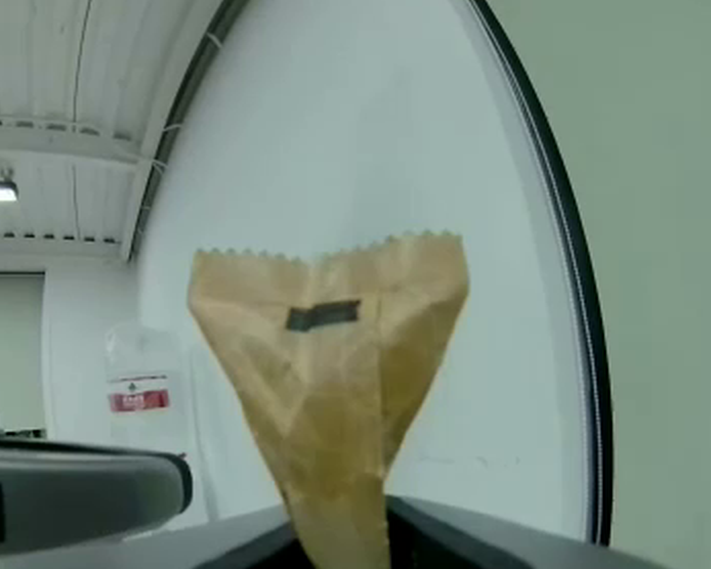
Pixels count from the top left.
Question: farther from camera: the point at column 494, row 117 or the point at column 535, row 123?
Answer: The point at column 535, row 123

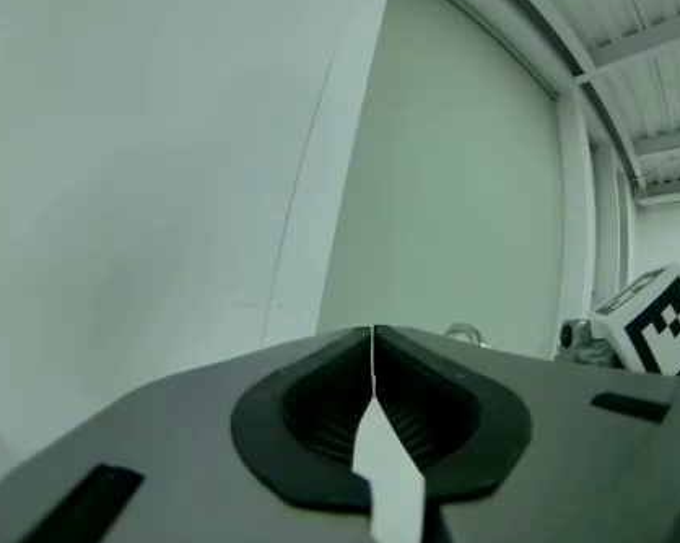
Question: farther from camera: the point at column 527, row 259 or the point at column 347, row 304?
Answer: The point at column 527, row 259

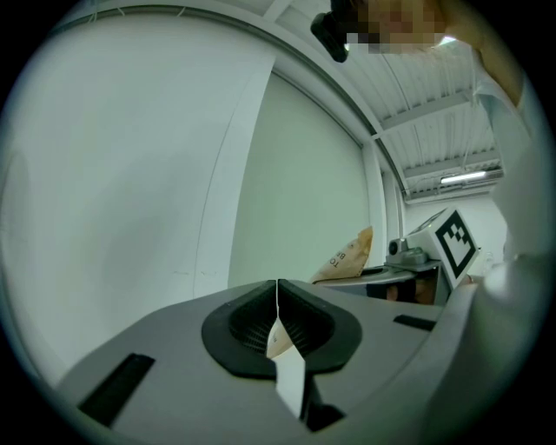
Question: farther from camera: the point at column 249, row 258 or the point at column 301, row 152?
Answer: The point at column 301, row 152

